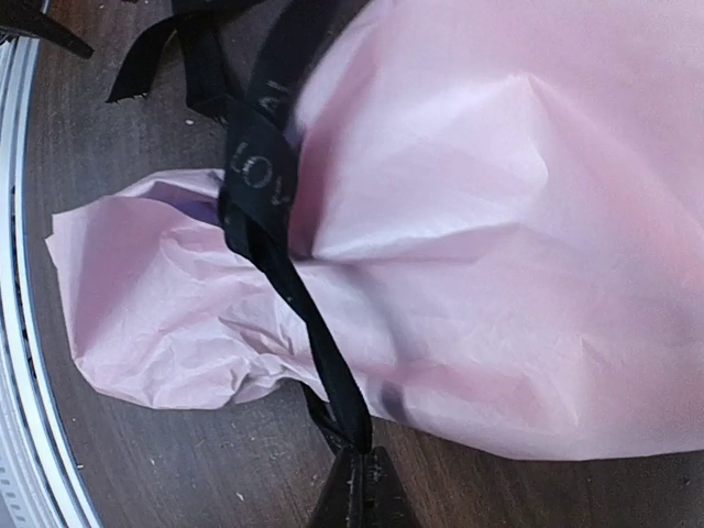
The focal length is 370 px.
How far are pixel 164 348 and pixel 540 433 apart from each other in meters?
0.139

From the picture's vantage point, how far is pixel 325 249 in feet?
0.375

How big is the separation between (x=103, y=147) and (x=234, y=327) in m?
0.168

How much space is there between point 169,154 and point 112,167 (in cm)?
4.5

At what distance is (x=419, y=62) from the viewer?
10.4cm

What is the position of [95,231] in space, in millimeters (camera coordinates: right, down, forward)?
(-110, -13, 129)

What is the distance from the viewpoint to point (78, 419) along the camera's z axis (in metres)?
0.173

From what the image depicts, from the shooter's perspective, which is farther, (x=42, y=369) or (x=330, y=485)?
(x=42, y=369)

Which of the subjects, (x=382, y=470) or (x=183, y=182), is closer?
(x=382, y=470)

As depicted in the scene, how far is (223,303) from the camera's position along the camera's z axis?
131 millimetres

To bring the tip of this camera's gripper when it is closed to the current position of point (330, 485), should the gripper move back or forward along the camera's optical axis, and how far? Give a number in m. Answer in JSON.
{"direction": "back", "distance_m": 0.021}

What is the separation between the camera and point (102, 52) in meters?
0.208

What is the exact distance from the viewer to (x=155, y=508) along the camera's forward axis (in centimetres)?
16.2

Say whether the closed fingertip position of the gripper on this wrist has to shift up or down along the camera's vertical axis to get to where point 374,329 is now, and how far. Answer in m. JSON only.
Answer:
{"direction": "up", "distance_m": 0.033}

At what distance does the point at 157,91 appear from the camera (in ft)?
0.640

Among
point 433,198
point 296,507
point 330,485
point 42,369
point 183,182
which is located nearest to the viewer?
point 330,485

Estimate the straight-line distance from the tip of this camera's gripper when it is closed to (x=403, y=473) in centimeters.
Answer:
7.9

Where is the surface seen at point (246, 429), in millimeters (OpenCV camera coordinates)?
(-54, 82, 164)

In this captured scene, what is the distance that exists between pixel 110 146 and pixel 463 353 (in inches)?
9.08

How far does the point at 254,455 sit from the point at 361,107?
0.529 feet

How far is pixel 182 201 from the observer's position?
0.135 meters

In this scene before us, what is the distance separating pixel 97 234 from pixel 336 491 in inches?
5.31

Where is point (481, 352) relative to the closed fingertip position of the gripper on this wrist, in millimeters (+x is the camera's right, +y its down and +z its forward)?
(37, -26, 18)

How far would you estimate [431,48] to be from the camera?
0.338 ft

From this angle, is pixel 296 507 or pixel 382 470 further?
pixel 296 507

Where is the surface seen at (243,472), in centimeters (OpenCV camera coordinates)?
(-5.7, 10.6, 16.1)

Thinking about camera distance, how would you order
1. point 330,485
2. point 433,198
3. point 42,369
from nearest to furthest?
point 330,485
point 433,198
point 42,369
